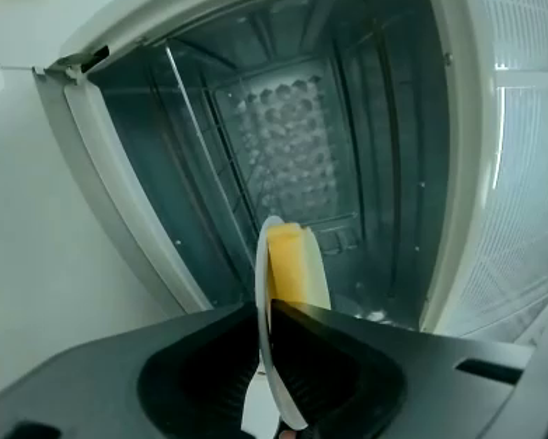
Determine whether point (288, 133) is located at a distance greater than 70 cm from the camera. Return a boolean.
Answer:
false
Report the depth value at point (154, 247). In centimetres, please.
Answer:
around 15.5 cm
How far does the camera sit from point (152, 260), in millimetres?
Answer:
around 158 mm
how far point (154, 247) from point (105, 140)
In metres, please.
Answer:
around 0.089 m
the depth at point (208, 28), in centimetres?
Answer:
around 9.5 cm
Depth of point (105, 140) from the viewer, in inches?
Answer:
around 4.3 in
